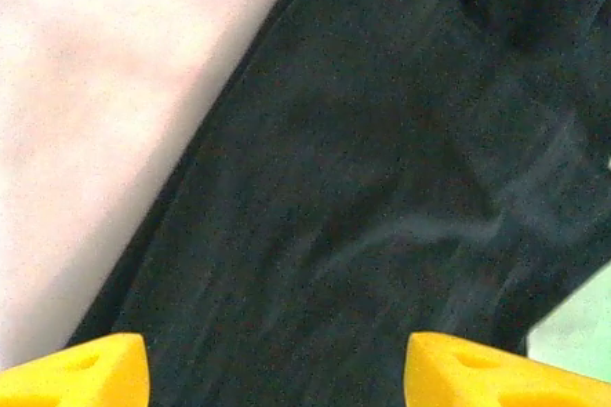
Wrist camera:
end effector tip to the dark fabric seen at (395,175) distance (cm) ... 13.5
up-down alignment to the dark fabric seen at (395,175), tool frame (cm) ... 2.9 down
